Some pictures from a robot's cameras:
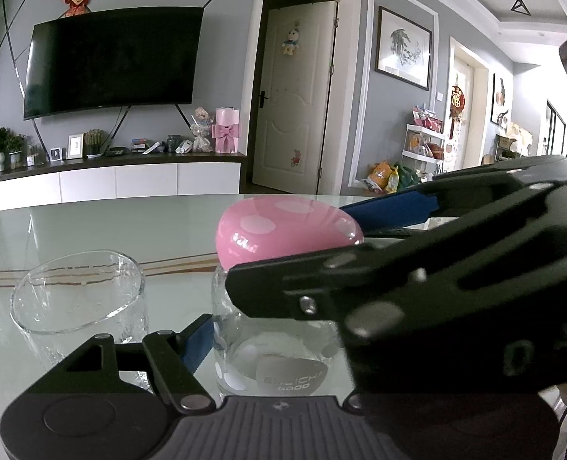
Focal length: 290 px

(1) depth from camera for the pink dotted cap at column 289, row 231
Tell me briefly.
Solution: I'd say 0.3 ft.
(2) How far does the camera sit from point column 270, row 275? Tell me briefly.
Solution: Approximately 0.3 ft.
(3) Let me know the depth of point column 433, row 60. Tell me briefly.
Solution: The camera is 6.4 ft from point column 433, row 60.
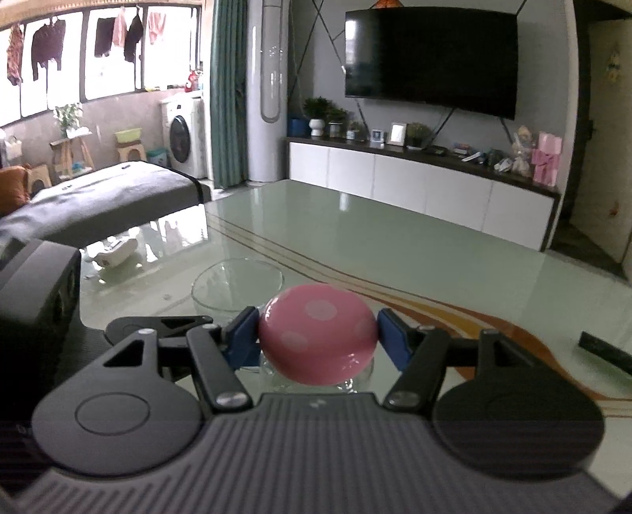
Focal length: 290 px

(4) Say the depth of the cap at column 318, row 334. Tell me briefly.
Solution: 0.4 ft or so.
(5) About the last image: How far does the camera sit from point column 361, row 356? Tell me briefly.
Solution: Looks like 0.4 ft.
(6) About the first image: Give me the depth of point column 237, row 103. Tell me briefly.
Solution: That's 5.7 ft.
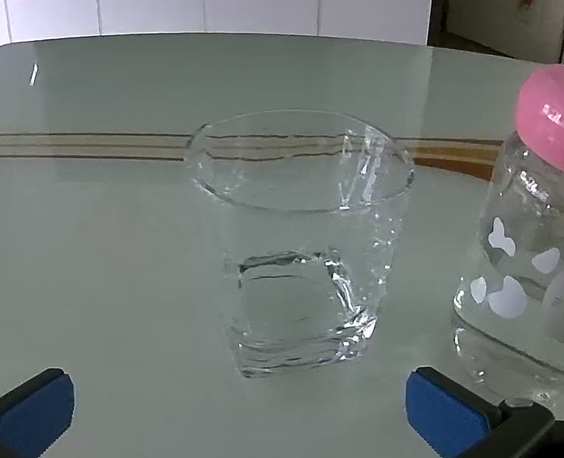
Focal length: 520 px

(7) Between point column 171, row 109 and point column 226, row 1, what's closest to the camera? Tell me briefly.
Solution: Pretty sure it's point column 171, row 109.
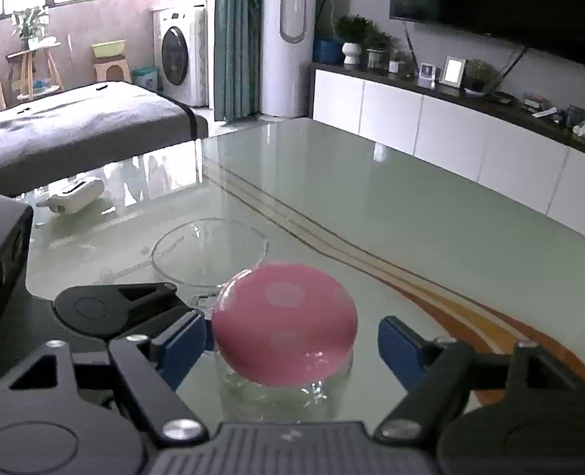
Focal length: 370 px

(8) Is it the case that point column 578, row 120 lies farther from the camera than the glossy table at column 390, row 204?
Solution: yes
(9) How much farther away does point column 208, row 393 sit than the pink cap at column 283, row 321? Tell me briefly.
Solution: Around 0.4 ft deeper.
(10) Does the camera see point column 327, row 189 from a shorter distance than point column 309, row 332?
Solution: no
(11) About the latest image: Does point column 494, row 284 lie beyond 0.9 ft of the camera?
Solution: yes
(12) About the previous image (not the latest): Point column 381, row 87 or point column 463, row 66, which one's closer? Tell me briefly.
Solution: Point column 381, row 87 is the nearer one.
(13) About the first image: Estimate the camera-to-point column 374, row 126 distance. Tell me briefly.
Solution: It's 6.6 ft away.
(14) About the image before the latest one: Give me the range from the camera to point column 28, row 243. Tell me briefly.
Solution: Roughly 0.9 ft.
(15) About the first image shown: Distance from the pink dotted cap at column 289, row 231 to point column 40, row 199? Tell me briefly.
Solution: approx 5.8 ft
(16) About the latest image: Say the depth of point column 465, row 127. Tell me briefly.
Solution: The depth is 5.0 ft.
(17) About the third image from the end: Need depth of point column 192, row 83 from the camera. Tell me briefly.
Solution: About 7.9 ft.
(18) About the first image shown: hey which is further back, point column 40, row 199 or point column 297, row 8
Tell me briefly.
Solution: I think point column 297, row 8.
